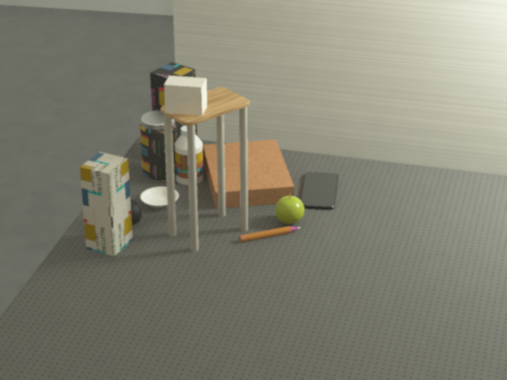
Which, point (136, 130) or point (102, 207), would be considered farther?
point (136, 130)

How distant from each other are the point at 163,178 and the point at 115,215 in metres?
0.321

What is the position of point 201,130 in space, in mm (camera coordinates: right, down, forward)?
(-134, -155, 3339)

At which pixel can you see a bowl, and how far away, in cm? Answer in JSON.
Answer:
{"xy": [156, 197], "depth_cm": 275.7}

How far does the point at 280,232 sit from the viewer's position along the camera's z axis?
2.618 m

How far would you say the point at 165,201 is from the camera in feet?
8.994

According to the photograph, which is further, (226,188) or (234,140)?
(234,140)

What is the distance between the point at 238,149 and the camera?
287.5 centimetres

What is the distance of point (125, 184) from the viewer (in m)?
2.535

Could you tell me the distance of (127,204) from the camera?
256.1 cm

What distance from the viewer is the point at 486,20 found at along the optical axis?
3.001 m

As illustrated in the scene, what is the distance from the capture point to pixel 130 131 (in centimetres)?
456.5

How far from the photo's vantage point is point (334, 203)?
2.725 m

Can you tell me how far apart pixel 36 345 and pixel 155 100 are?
29.96 inches

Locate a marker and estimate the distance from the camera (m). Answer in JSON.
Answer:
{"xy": [267, 233], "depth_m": 2.609}

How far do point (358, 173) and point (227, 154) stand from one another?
0.957 feet

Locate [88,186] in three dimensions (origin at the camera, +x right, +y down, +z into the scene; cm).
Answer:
(-32.0, -0.7, 250.4)

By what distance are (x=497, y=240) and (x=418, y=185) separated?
26.6 cm

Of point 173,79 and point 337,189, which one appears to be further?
point 337,189
